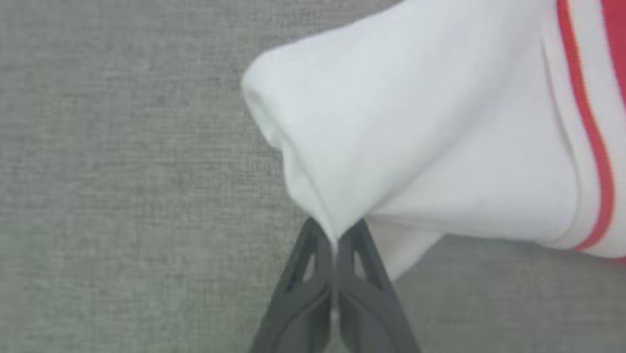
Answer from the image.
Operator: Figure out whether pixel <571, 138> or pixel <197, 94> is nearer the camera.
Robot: Pixel <571, 138>.
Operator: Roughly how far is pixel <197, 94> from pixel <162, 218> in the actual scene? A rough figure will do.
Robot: Approximately 43 millimeters.
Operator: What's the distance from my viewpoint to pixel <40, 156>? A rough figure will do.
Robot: Approximately 145 millimeters.
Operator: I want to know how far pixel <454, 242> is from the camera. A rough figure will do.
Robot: Approximately 128 millimeters.
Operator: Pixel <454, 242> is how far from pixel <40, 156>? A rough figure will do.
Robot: Approximately 138 millimeters.
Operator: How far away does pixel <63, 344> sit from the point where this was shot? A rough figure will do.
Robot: Approximately 129 millimeters.
